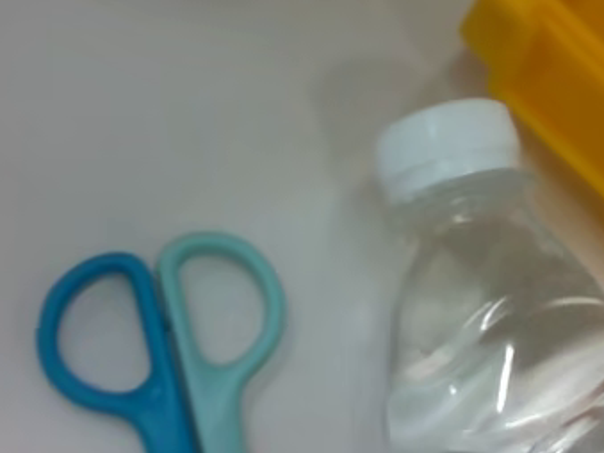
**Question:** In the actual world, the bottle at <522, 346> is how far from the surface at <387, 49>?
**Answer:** It's about 0.098 m.

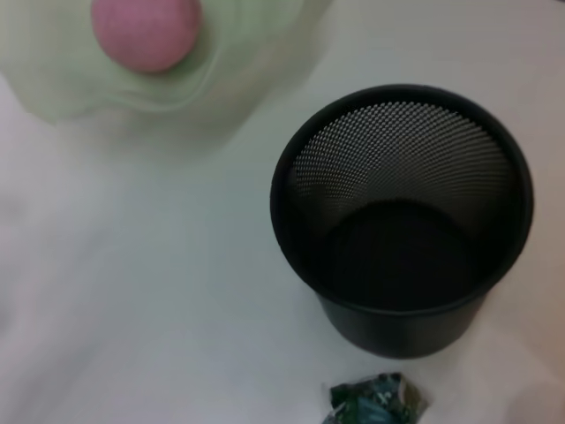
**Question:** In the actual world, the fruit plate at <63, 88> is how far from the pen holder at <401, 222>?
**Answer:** It's about 0.231 m.

